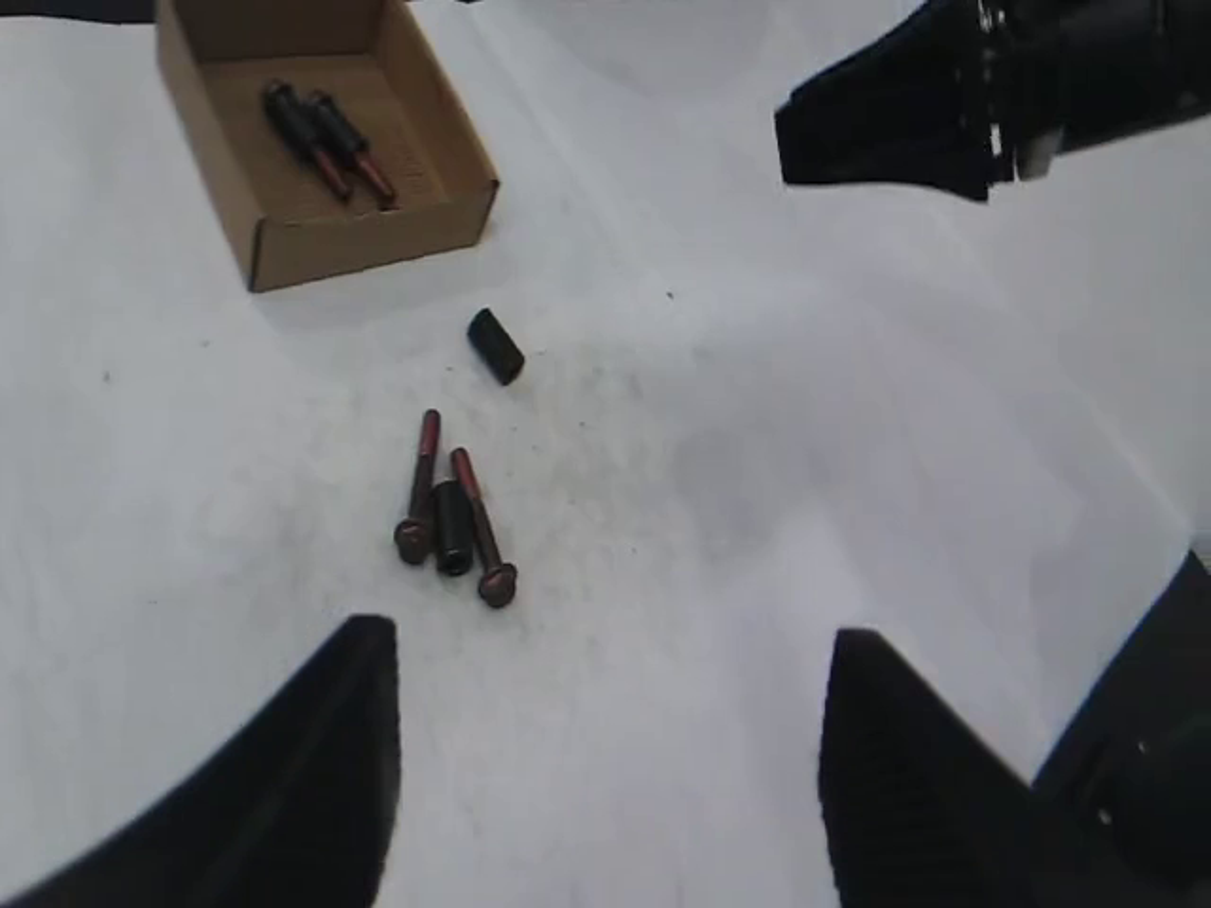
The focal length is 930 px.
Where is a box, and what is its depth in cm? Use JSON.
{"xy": [364, 52], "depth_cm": 55.5}
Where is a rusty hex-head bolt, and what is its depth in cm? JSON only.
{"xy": [413, 534], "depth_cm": 40.0}
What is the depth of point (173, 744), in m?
0.336
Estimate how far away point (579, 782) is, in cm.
37.8
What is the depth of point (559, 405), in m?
0.501
